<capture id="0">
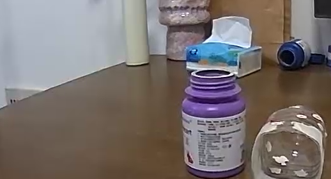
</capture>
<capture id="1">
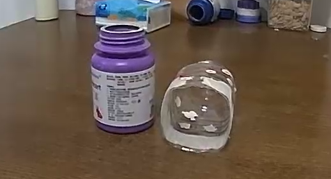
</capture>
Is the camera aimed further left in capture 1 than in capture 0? no
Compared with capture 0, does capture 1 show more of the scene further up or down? down
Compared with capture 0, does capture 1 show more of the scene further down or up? down
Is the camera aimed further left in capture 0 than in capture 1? yes
